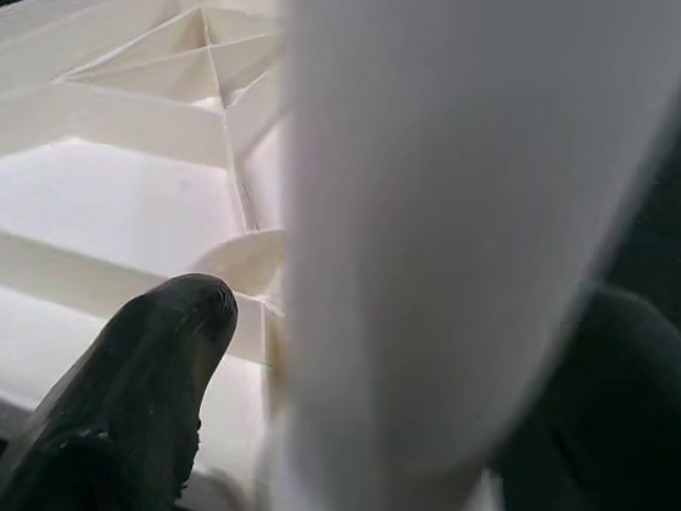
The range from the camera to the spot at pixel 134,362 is 6 cm.
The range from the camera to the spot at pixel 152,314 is 7 cm.
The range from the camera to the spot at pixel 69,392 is 6 cm.
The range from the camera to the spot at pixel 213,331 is 9 cm.
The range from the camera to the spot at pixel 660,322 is 8 cm.
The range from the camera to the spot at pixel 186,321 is 8 cm.
